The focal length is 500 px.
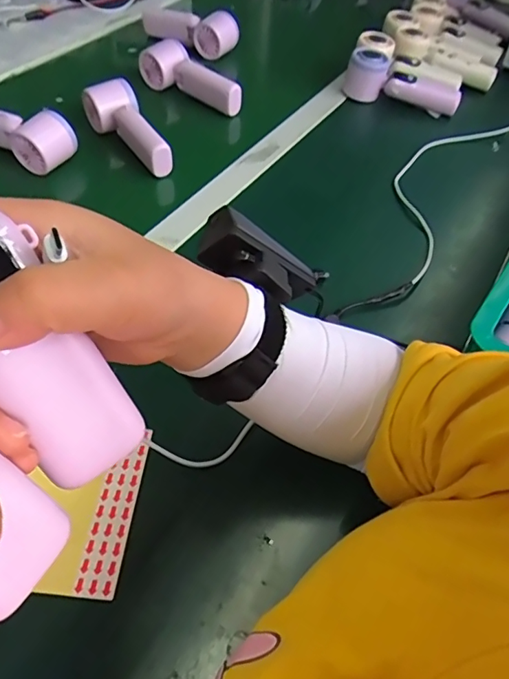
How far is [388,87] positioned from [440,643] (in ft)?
2.414

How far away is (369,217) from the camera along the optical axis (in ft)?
1.881

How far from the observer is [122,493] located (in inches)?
14.31

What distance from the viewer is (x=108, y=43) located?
1121 millimetres

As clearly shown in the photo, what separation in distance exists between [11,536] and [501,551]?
19.0 centimetres

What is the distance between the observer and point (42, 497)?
0.182 meters

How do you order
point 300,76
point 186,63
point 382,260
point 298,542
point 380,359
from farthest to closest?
point 300,76, point 186,63, point 382,260, point 298,542, point 380,359

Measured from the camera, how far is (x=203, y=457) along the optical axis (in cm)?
37.4

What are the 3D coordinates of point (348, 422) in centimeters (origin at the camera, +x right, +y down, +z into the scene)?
(5.9, 5.2, 31.5)

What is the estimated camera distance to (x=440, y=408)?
0.275 meters

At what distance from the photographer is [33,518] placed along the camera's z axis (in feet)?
0.581

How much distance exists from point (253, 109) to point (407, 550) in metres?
1.531

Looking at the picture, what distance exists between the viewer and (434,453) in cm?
27.0

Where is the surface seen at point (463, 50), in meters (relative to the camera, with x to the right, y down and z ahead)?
(0.333, -0.458, 0.796)

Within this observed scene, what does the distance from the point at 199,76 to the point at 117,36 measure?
555 mm

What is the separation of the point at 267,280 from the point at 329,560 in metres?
0.157

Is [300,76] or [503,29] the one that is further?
[300,76]

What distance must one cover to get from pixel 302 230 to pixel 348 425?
0.317m

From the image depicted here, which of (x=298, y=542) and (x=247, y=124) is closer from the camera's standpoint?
(x=298, y=542)

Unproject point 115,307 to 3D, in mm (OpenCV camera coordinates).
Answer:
(-49, -11, 176)

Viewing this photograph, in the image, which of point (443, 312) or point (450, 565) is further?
point (443, 312)

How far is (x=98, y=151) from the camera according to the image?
0.681 metres

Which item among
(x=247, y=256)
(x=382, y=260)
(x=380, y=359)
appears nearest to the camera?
(x=247, y=256)
